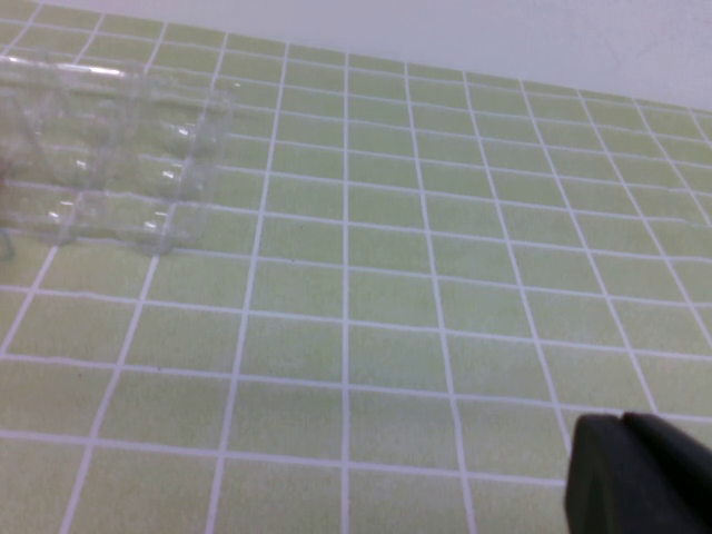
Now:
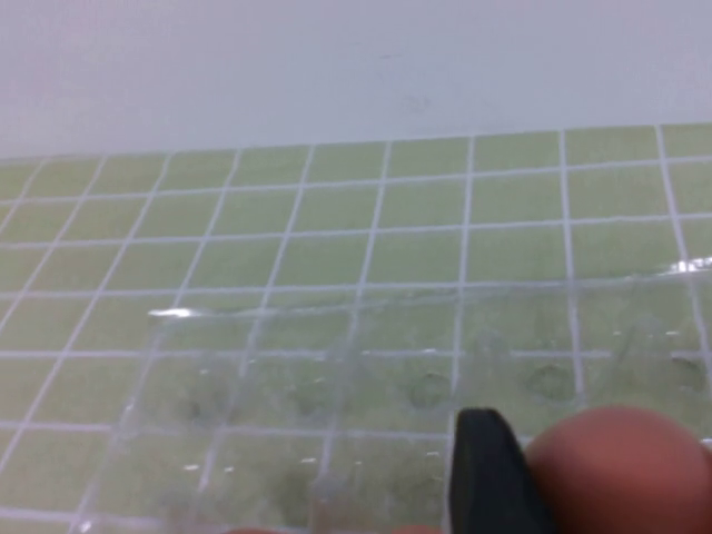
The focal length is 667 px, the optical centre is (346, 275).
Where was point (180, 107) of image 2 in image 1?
out of view
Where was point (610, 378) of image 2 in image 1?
[134, 109]
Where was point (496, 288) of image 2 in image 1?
[81, 62]
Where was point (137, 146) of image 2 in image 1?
out of view
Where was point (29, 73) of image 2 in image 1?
out of view
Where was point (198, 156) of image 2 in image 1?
out of view
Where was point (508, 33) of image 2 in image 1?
out of view
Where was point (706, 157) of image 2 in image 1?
[253, 27]
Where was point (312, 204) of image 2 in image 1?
out of view
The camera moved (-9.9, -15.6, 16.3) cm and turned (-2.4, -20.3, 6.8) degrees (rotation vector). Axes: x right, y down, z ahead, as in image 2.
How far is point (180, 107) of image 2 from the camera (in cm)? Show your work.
Match in image 1: out of view, so can't triangulate
Depth ≈ 42.2 cm
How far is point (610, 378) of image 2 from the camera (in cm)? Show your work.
Match in image 1: (134, 109)
Lens distortion: small
With the camera's turn undone = (134, 109) rotated by (2.4, 20.3, -6.8) degrees = (357, 100)
Parallax in y = 100 − 378 = -278 px
Pixels from centre = 100 − 275 = -175 px
Depth = (focal length × move down − pixels from centre × move ahead) / parallax = (667 × (-15.6) − (-175) × 16.3) / (-278) = (-10405.2 − (-2852.5)) / (-278) = -7552.7 / (-278) = 27.2 cm
